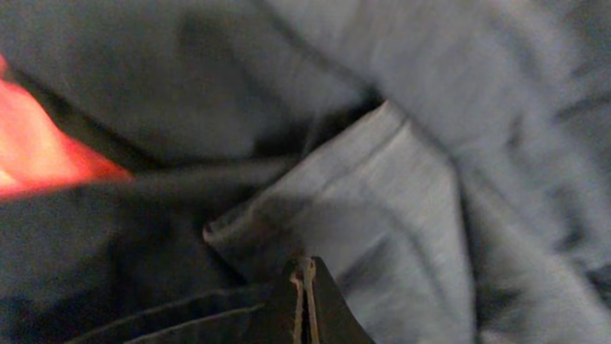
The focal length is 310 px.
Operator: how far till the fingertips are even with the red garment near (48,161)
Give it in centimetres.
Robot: 5.3cm
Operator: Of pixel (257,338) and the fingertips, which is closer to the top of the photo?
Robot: The fingertips
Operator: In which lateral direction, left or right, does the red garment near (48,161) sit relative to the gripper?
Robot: Left
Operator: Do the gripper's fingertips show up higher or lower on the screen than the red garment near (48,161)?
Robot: Lower
